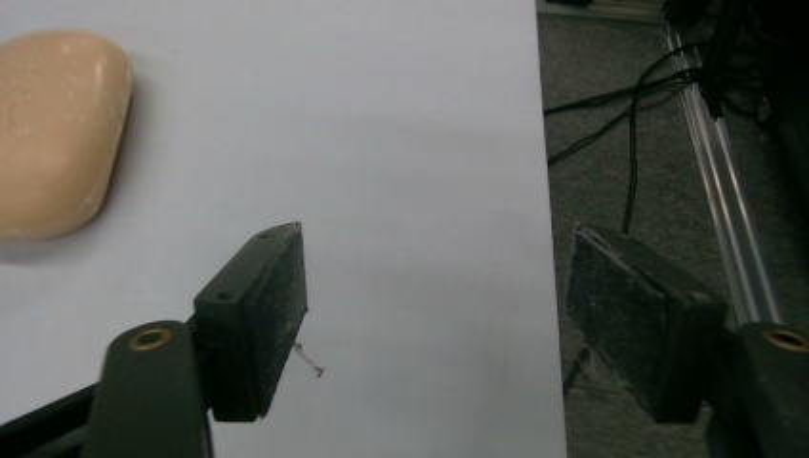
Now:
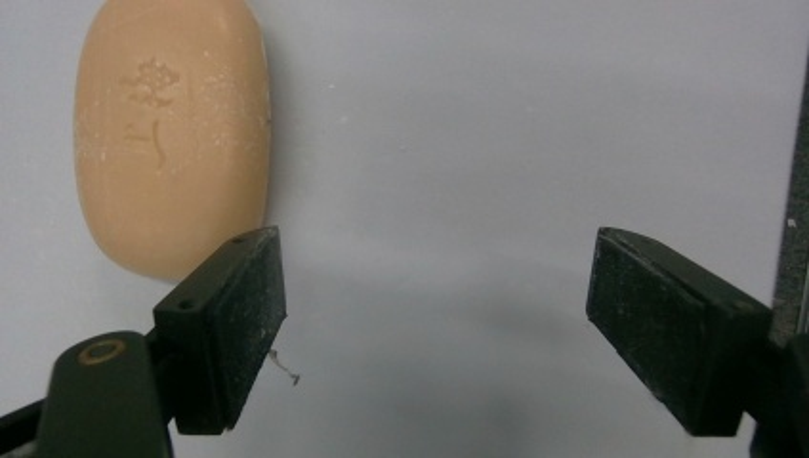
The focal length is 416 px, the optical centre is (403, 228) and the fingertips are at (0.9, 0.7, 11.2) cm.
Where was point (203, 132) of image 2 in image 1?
[54, 110]
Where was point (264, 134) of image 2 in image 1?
[114, 122]
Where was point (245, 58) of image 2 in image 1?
[106, 70]
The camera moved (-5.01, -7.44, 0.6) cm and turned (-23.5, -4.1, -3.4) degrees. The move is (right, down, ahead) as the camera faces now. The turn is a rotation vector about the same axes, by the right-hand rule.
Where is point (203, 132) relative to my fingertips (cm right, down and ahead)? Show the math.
Same point in image 1: (54, 110)
Lens distortion: small
With the camera's turn undone = (54, 110) rotated by (23.5, 4.1, 3.4) degrees = (40, -123)
Shift in y = -123 − 132 = -255 px
Pixels from centre = -123 − 228 = -351 px
Depth = (focal length × move down − pixels from centre × move ahead) / shift = (416 × (-7.44) − (-351) × 0.6) / (-255) = (-3095.04 − (-210.6)) / (-255) = -2884.44 / (-255) = 11.3 cm
Right of the camera = (x − centre x) × depth / focal length = (203 − 403) × 11.3 / 416 = -5.4 cm
Down from the camera = (y − centre y) × depth / focal length = (132 − 228) × 11.3 / 416 = -2.6 cm
Offset = (right, down, depth) − fingertips = (-5.4, -2.6, 11.3) − (0.9, 0.7, 11.2) = (-6.3, -3.3, 0.1) cm
Is that point where the fingertips would close? no
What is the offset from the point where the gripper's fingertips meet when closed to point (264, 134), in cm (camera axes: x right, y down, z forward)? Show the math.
Same point in image 1: (114, 122)
Lens distortion: small
With the camera's turn undone = (114, 122) rotated by (23.5, 4.1, 3.4) degrees = (111, -104)
Shift in y = -104 − 134 = -238 px
Pixels from centre = -104 − 228 = -332 px
Depth = (focal length × move down − pixels from centre × move ahead) / shift = (416 × (-7.44) − (-332) × 0.6) / (-238) = (-3095.04 − (-199.2)) / (-238) = -2895.84 / (-238) = 12.2 cm
Right of the camera = (x − centre x) × depth / focal length = (264 − 403) × 12.2 / 416 = -4.1 cm
Down from the camera = (y − centre y) × depth / focal length = (134 − 228) × 12.2 / 416 = -2.8 cm
Offset = (right, down, depth) − fingertips = (-4.1, -2.8, 12.2) − (0.9, 0.7, 11.2) = (-5.0, -3.5, 1.0) cm
Is that point where the fingertips would close? no
